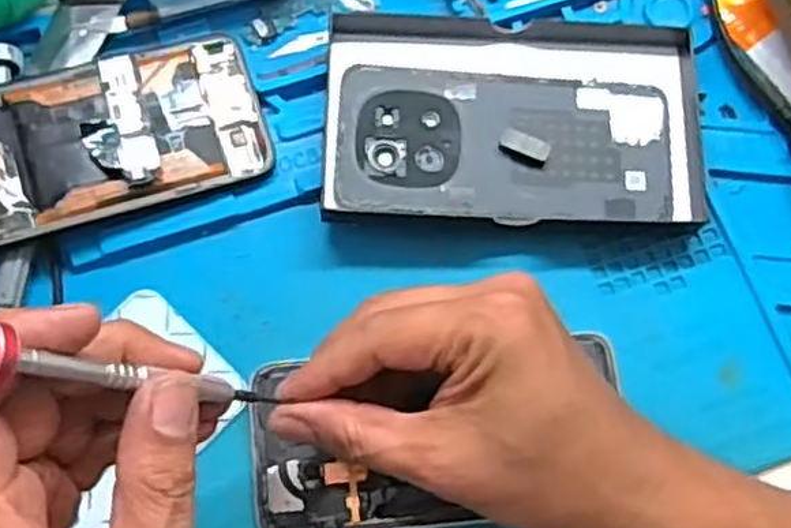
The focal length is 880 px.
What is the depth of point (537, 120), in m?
0.41
